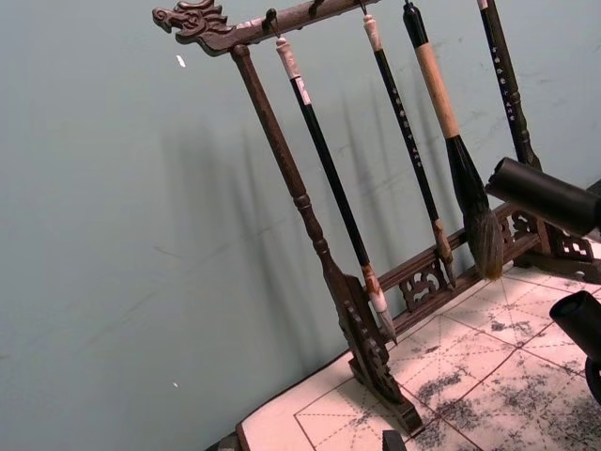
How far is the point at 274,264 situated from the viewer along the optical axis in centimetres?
36.6

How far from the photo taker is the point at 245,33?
0.752 ft

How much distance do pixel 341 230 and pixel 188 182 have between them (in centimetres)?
15.3

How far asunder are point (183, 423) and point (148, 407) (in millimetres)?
38

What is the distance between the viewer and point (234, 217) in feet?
1.146

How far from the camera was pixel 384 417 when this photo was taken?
273 mm

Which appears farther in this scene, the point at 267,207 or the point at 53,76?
the point at 267,207

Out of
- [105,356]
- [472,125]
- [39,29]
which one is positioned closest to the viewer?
[39,29]

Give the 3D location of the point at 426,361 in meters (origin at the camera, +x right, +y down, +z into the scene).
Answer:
(0.101, 0.106, 0.292)

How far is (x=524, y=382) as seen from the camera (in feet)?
0.811

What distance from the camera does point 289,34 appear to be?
0.333 meters

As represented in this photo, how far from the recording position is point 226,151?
0.344 metres

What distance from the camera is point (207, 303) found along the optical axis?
35.2 cm

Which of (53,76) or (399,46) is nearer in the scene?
(53,76)

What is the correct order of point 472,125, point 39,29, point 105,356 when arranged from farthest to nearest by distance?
point 472,125, point 105,356, point 39,29

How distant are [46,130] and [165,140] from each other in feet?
0.292

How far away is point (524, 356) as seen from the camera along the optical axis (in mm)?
264

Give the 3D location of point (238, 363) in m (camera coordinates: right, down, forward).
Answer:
(-0.060, 0.135, 0.367)

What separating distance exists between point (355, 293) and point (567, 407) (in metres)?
0.147

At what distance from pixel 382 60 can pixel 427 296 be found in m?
0.181

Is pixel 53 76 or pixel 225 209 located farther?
pixel 225 209

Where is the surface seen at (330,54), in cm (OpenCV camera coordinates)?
(2.9, -16.4, 34.9)

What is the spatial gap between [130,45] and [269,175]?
155 millimetres
